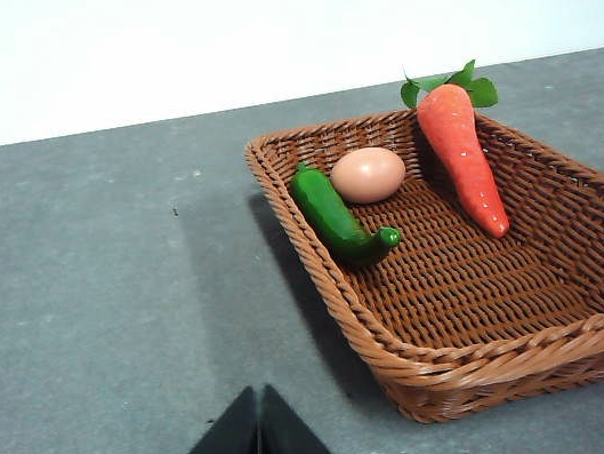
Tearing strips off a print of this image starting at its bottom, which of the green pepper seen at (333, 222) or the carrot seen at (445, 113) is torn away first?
The green pepper.
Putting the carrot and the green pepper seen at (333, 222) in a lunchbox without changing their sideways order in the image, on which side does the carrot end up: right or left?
Right.
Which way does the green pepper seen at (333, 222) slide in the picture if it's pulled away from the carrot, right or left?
Left.
